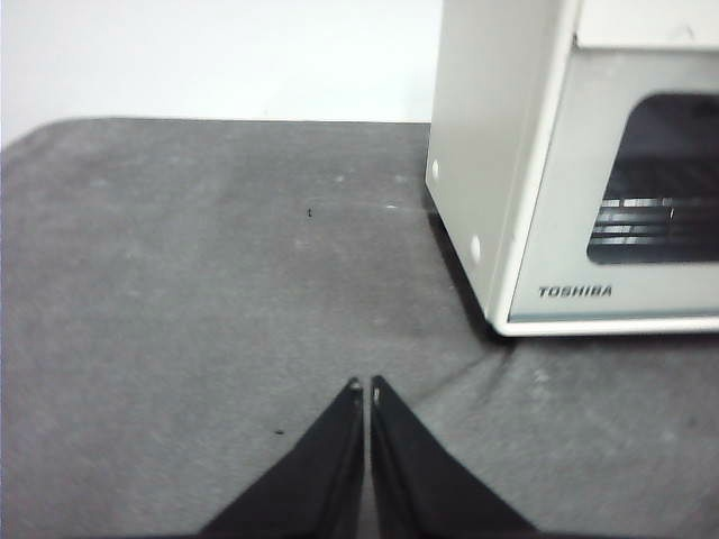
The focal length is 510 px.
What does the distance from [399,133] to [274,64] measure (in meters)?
0.178

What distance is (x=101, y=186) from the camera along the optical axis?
485 mm

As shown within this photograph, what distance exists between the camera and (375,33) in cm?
62.8

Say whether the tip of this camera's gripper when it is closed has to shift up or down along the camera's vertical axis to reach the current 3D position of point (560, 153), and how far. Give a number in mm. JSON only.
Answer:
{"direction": "up", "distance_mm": 79}

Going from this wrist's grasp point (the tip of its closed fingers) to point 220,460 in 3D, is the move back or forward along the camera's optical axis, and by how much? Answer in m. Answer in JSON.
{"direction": "forward", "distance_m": 0.108}

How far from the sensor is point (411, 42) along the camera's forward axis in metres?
0.635

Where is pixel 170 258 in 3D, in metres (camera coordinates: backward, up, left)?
(-0.384, 0.009, 0.148)

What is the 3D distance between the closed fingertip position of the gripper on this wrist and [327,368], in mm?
166

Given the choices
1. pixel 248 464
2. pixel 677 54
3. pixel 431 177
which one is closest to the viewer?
pixel 677 54

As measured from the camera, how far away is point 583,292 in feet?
0.905

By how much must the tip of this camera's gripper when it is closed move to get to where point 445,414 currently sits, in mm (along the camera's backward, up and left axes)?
(-137, -50, -41)

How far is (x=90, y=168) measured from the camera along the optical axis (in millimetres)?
521

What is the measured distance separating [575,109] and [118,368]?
268mm

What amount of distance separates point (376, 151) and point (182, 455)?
43.4cm

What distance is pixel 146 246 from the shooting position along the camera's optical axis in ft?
1.307

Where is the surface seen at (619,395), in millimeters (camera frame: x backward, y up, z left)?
(-287, -70, -141)

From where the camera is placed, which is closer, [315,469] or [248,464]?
[315,469]

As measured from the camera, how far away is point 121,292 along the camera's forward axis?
0.347 m

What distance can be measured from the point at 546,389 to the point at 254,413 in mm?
161

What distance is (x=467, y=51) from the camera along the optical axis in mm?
310

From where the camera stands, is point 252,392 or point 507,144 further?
point 252,392

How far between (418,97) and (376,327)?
439 millimetres

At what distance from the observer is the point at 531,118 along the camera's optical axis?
0.226 m

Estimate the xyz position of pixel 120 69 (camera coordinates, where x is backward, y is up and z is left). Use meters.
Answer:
(-0.635, 0.250, 0.306)

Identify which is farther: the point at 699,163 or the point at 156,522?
the point at 699,163

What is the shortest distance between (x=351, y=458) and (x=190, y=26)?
653 millimetres

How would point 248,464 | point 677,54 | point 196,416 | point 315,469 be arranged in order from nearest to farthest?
point 315,469
point 677,54
point 248,464
point 196,416
